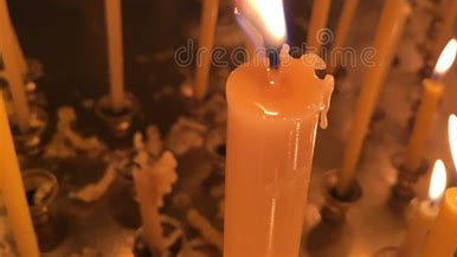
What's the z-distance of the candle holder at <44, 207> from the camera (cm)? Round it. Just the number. 34
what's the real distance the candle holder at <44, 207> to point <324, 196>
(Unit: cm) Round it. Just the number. 10
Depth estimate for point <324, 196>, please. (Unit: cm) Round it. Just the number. 37
